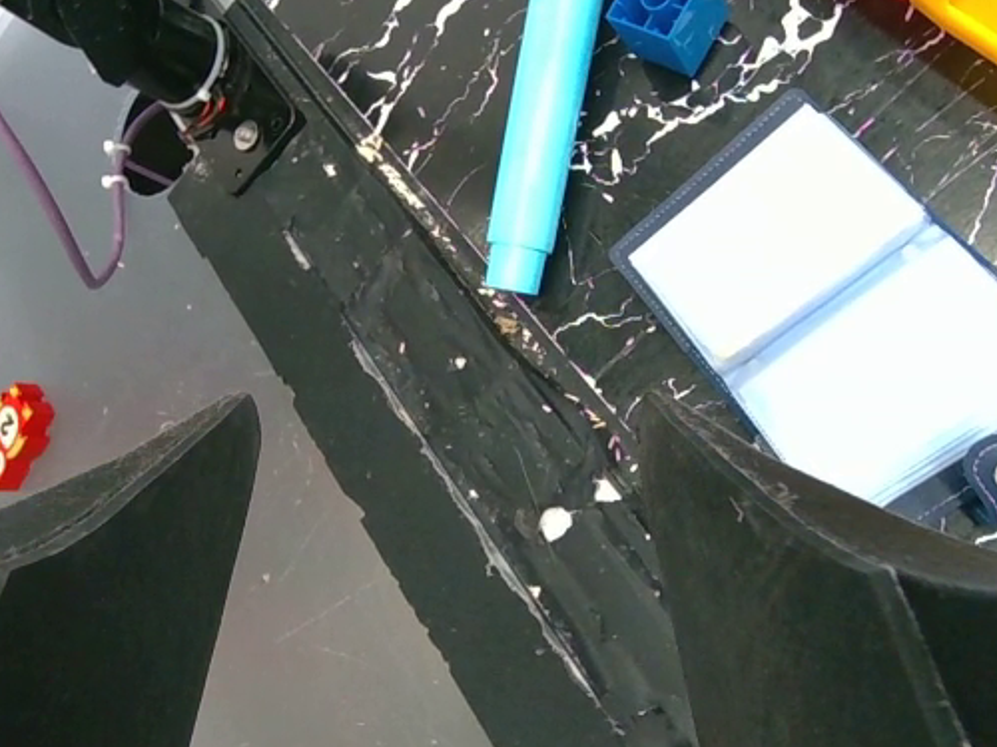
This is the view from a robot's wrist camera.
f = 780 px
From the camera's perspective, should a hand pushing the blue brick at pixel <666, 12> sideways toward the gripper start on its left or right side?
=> Right
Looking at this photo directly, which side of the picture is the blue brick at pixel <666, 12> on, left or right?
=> Right
